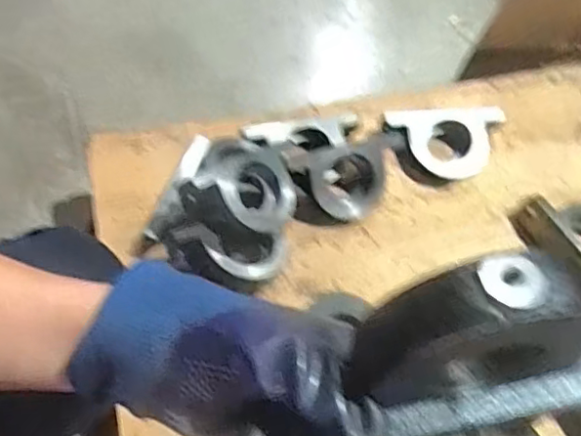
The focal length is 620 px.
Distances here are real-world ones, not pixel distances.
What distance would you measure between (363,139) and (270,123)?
122 millimetres

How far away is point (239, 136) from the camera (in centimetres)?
76.4

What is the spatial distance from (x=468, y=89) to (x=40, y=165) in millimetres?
642

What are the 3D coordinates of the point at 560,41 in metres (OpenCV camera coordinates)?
(0.392, -0.258, 0.962)

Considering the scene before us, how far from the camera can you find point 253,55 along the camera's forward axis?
1.07 meters

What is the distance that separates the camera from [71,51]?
103.0 centimetres

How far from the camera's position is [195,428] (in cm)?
28.5

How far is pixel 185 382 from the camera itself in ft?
0.89

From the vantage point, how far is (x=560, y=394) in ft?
0.87

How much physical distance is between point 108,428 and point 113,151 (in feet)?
1.15

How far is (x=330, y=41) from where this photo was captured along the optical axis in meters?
1.09

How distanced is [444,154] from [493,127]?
7.9 cm

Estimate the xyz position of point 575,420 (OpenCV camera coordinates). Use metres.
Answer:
(0.291, 0.211, 0.656)

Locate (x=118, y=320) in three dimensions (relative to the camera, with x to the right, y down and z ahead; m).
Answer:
(-0.082, 0.049, 0.284)

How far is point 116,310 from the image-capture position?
290 millimetres

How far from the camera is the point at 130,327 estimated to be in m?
0.28
